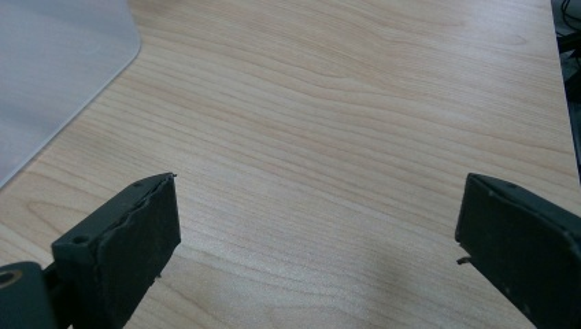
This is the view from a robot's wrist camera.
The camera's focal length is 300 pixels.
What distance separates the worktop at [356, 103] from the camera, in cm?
It's 16.7 cm away.
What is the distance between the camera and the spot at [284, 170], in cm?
I'd say 14.1 cm.
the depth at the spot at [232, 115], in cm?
The spot at [232, 115] sits about 15.6 cm away.
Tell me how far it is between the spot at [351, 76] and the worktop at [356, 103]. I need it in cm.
roughly 2.2 cm
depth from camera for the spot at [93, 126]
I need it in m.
Depth: 0.147 m.
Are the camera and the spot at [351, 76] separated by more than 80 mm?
Yes.
